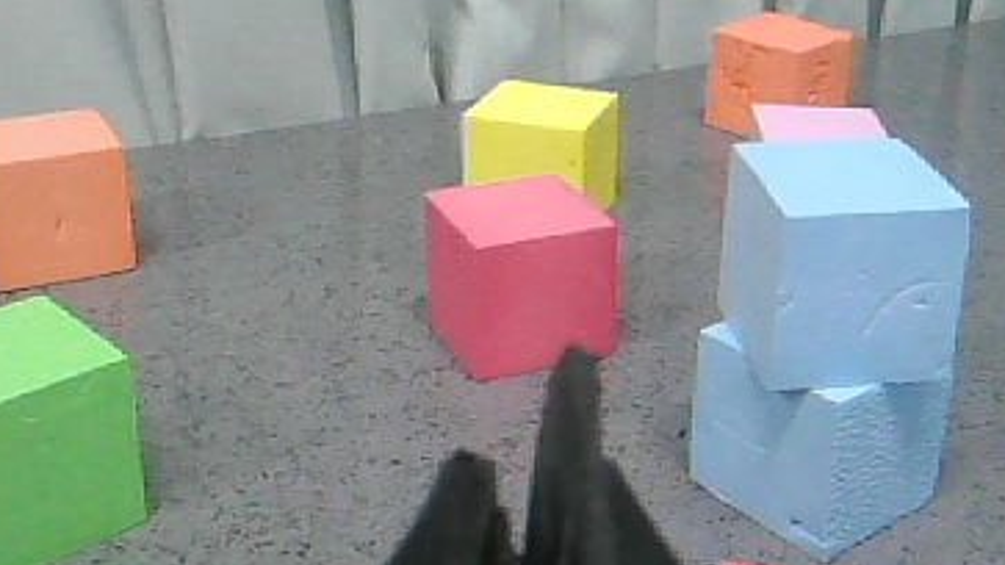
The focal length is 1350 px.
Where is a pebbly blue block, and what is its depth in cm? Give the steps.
Pixel: (820, 441)
Opposite edges: (690, 423), (938, 481)
Size in the image = √((938 − 690)² + (481 − 423)²) = 255 px
True size ≈ 8.6 cm
Distance from the camera = focal length × true size ÷ size in the image = 1350 × 8.6 ÷ 255 = 45.5 cm
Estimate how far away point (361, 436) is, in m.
0.50
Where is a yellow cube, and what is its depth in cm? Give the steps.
Pixel: (544, 142)
Opposite edges: (464, 132), (618, 151)
Size in the image = √((618 − 464)² + (151 − 132)²) = 155 px
True size ≈ 7.8 cm
Distance from the camera = focal length × true size ÷ size in the image = 1350 × 7.8 ÷ 155 = 67.9 cm
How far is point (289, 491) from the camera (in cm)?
46.7
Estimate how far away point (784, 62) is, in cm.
77.2
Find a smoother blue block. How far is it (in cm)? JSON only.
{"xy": [843, 261], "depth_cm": 40.4}
